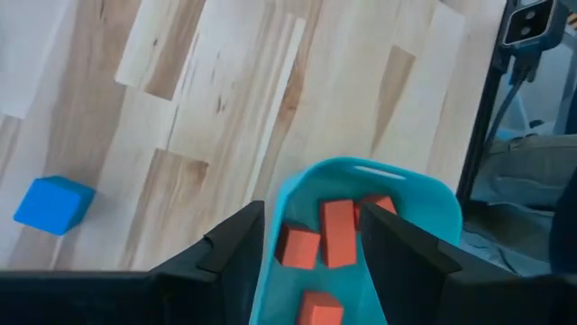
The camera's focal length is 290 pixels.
Depth estimate for the blue cube, please. Answer in inches. 7.5 inches
How far left/right must the TCP travel to sit in line with the red block near x=337, y=210 in inches? right: 1.3 inches
Depth to the red block near x=337, y=210, please. Answer in inches. 10.5 inches
